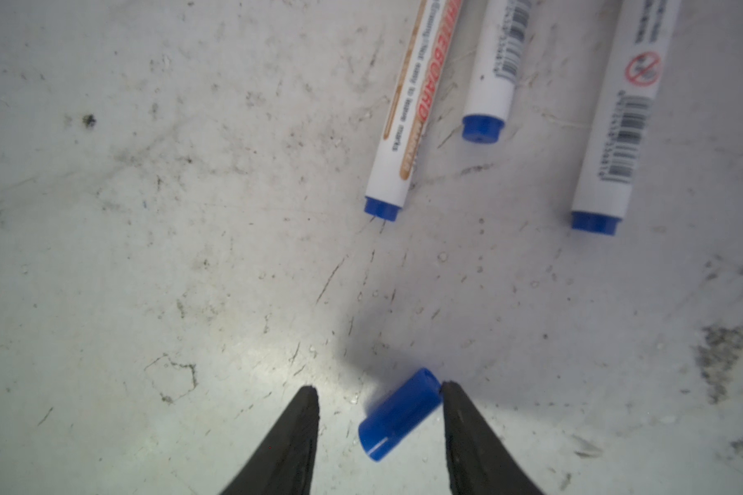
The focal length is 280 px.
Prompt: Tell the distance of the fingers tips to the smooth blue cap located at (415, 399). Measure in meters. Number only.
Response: 0.02

